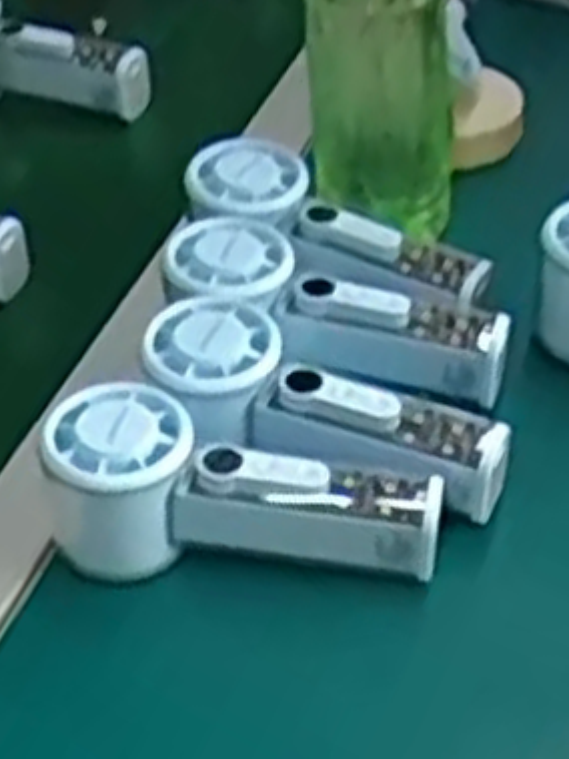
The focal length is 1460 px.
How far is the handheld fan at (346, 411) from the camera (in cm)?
60.1
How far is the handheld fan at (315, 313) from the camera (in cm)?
65.1
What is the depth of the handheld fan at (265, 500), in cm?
56.9
